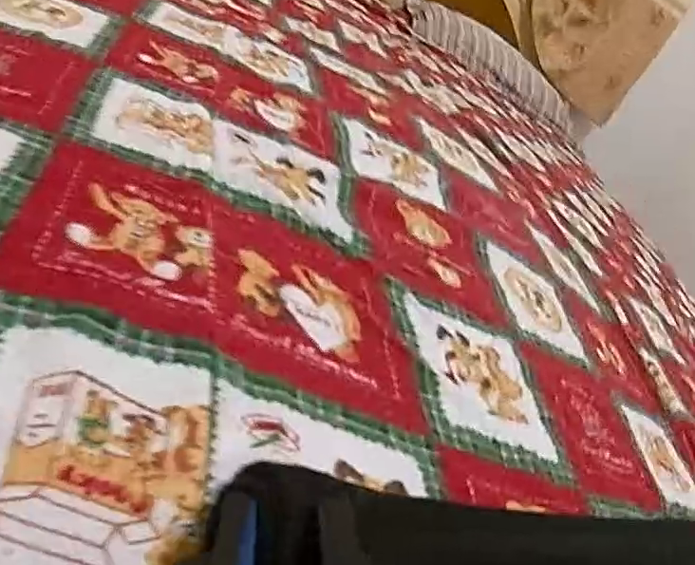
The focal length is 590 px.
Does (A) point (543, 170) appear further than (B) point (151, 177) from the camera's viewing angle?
Yes

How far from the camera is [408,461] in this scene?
0.177 m

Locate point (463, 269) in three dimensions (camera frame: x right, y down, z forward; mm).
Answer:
(66, -8, 325)

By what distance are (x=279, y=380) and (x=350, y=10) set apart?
917 millimetres

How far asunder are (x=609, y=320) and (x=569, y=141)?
1306 mm

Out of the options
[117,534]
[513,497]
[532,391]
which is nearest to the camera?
[117,534]

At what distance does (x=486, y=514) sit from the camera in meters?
0.158

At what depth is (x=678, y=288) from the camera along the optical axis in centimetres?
98.5

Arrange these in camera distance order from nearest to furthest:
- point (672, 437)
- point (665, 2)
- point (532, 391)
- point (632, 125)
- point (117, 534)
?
point (117, 534)
point (532, 391)
point (672, 437)
point (665, 2)
point (632, 125)

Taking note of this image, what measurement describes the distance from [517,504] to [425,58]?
96.4 centimetres

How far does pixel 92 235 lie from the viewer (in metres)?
0.168

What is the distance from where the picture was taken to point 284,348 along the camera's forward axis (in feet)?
0.608

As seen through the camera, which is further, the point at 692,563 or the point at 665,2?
the point at 665,2

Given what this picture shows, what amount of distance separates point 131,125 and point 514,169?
0.510 metres

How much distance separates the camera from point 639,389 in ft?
1.269

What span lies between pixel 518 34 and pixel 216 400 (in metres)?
1.877

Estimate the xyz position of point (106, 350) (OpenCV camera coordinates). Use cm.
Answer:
(-6.1, 1.7, 13.9)

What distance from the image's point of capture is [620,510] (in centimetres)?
24.0

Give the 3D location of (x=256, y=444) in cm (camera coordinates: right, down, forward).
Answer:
(-2.3, 4.2, 14.5)

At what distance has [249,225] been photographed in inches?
8.97

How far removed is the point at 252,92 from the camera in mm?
347

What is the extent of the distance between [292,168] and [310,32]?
0.435 meters

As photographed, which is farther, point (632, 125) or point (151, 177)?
point (632, 125)
